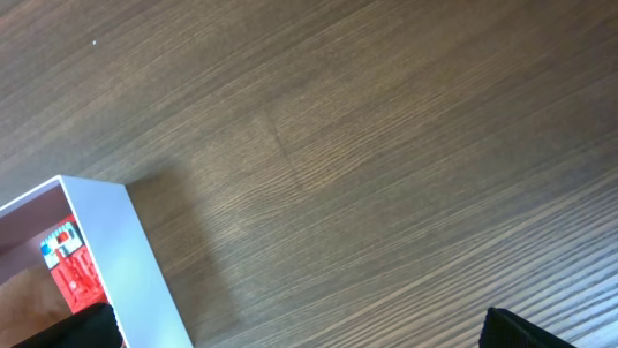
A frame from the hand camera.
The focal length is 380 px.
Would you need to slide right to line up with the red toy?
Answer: Nope
